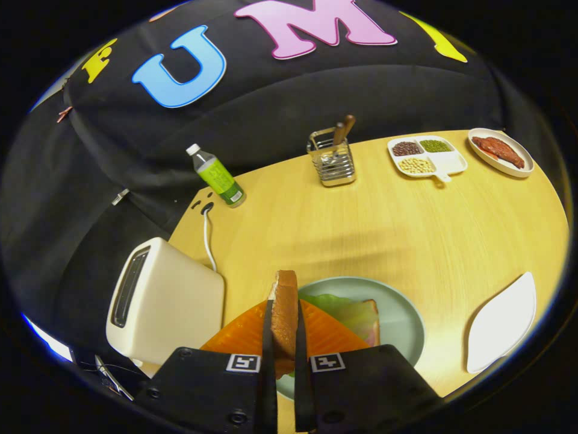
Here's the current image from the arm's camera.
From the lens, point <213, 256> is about 16.0 inches away.
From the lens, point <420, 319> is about 5.8 inches away.
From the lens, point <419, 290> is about 7.3 inches away.
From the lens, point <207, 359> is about 2.2 inches away.
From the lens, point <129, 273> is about 8.1 inches away.
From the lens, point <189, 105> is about 18.2 inches away.
